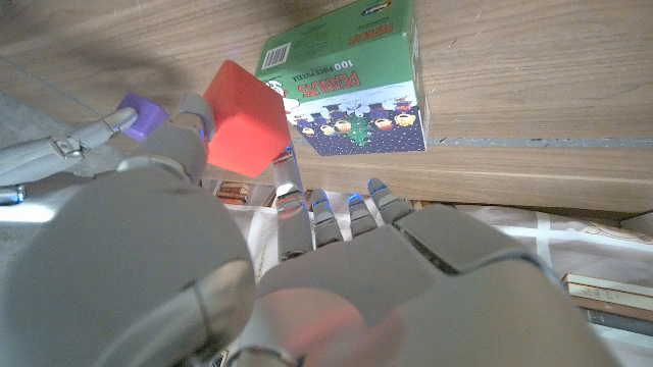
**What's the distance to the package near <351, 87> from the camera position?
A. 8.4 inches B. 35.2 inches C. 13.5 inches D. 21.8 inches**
A.

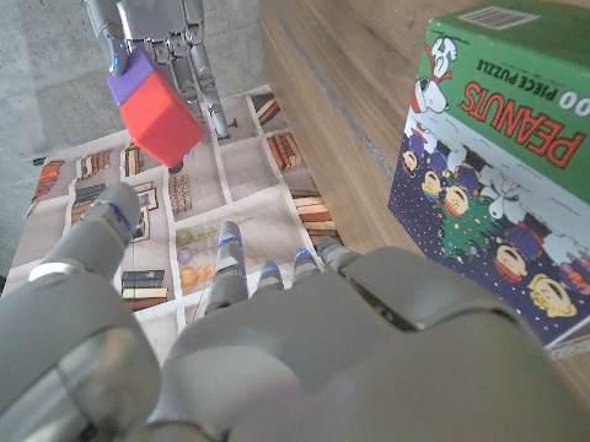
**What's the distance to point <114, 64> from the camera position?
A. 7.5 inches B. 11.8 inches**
A.

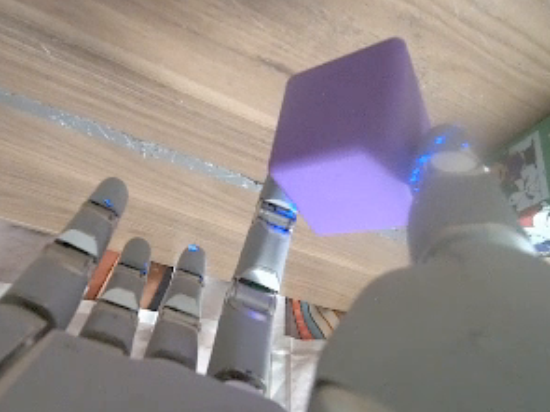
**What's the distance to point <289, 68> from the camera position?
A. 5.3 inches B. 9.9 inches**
B.

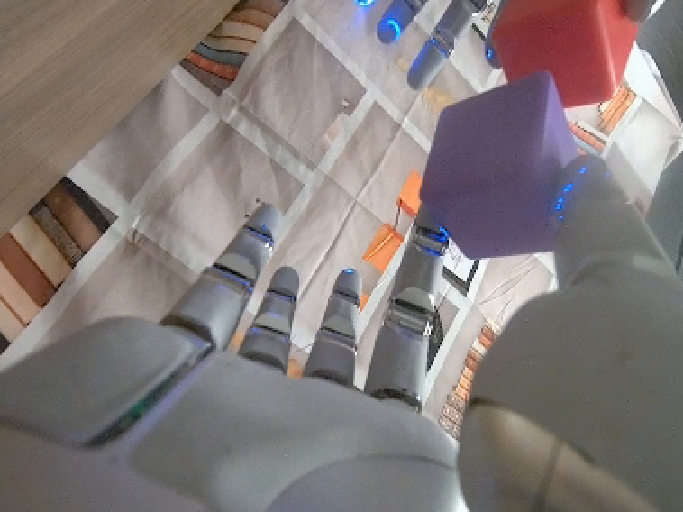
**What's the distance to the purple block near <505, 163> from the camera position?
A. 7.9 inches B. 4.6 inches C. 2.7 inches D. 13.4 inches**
B.

